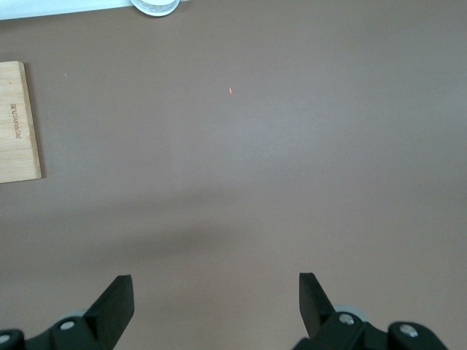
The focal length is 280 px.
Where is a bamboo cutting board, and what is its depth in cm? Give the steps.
Pixel: (20, 165)
Endpoints: (20, 62), (20, 180)
Size in pixels = 180 − 62 = 118 px
Actual size ≈ 23.5 cm
Distance = focal length × actual size / size in pixels = 280 × 23.5 / 118 = 55.8 cm
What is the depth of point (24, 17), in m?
0.57
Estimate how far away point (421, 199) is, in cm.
60.2
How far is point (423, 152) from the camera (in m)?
0.60
